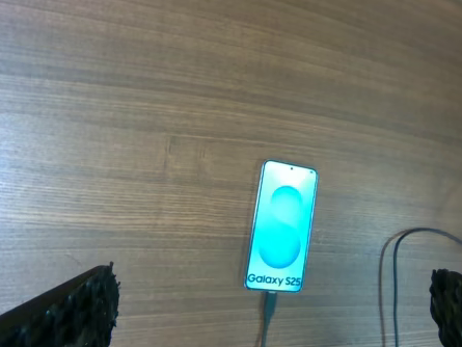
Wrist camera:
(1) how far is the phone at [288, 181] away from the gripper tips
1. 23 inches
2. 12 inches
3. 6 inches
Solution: 2. 12 inches
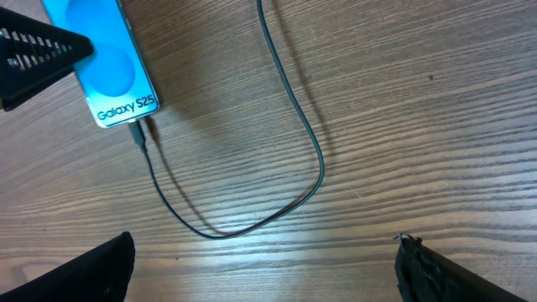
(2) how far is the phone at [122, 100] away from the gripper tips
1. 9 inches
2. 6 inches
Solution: 1. 9 inches
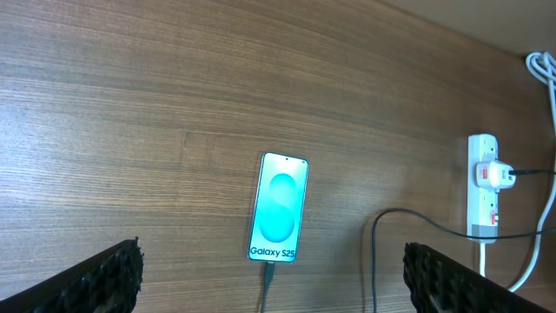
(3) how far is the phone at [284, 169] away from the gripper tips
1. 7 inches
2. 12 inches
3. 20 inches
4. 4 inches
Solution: 2. 12 inches
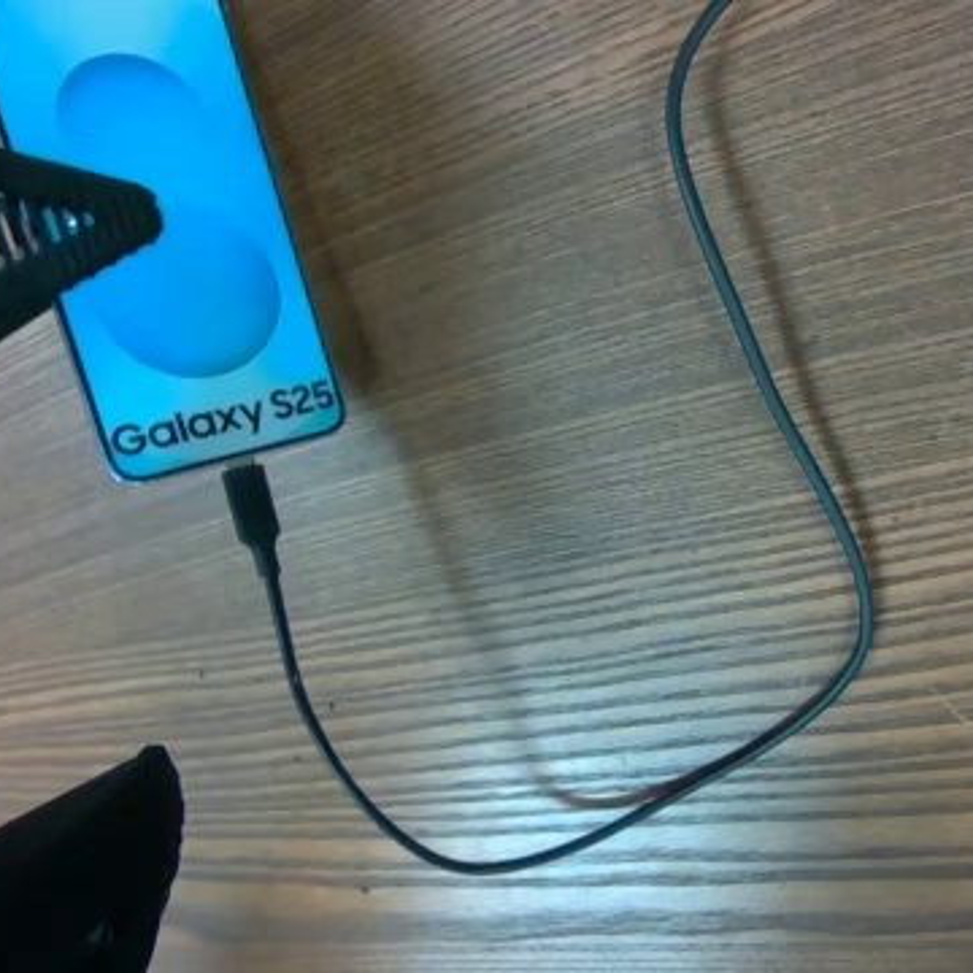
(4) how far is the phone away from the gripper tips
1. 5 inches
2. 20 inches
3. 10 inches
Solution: 3. 10 inches
